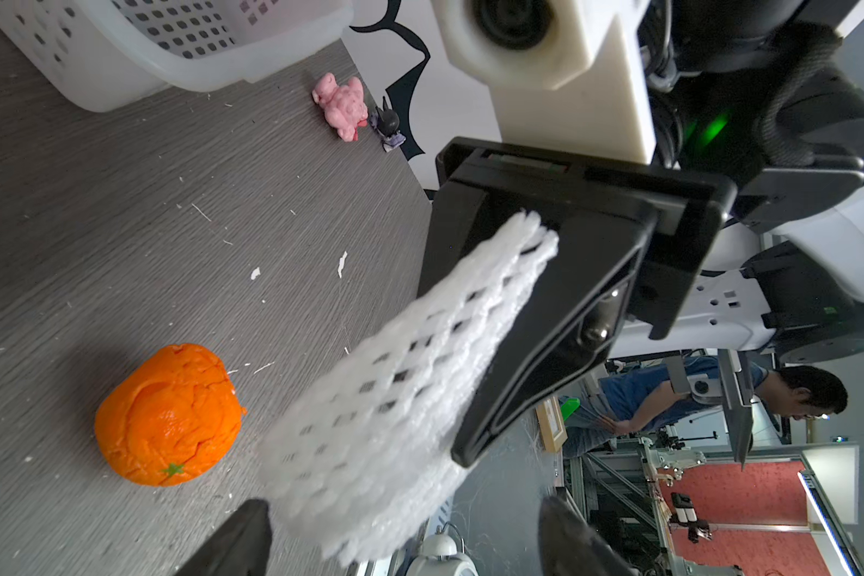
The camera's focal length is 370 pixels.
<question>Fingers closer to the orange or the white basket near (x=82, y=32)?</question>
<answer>the orange</answer>
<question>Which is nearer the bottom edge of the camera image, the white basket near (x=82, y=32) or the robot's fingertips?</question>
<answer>the robot's fingertips</answer>
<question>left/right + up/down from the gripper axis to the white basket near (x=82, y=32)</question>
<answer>left by 144 mm / up by 121 mm</answer>
